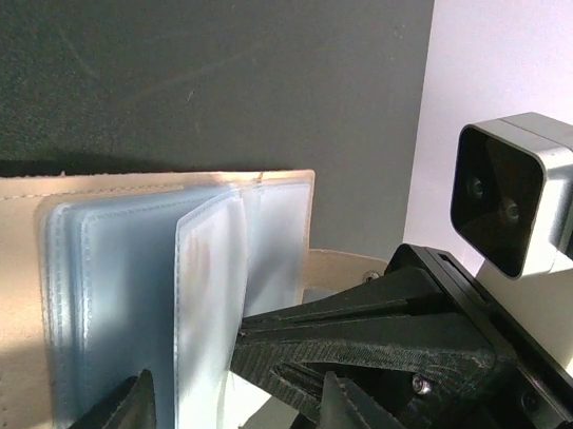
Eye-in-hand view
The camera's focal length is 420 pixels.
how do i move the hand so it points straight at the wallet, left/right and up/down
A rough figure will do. Left: 28 millimetres and up: 32 millimetres
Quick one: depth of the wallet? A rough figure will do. 81 millimetres
